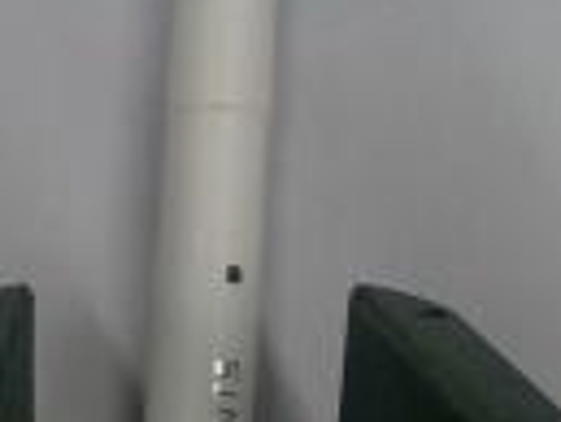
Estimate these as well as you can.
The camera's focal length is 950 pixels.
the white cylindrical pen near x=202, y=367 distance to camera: 10.8 centimetres.
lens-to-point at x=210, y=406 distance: 10.7 centimetres.
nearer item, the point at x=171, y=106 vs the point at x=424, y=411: The point at x=424, y=411.
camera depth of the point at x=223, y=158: 11.4 centimetres.
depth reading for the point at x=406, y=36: 13.3 centimetres.
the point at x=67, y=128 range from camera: 12.1 centimetres.
